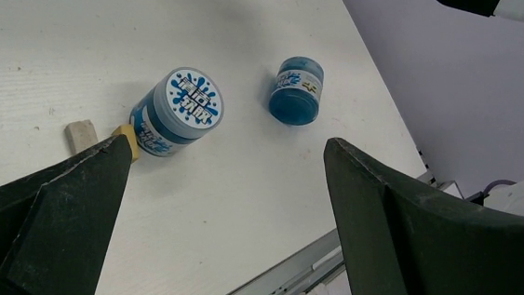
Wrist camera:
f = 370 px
Edge to edge, the small blue jar located at (294, 103) spans 6cm.
The length of the small blue jar located at (294, 103) is about 9cm.
A straight line from the small blue jar located at (294, 103) to the grey eraser located at (81, 136) would be 26cm long.
From the camera's viewpoint, the closer of the grey eraser located at (81, 136) and the small blue jar located at (294, 103) is the grey eraser.
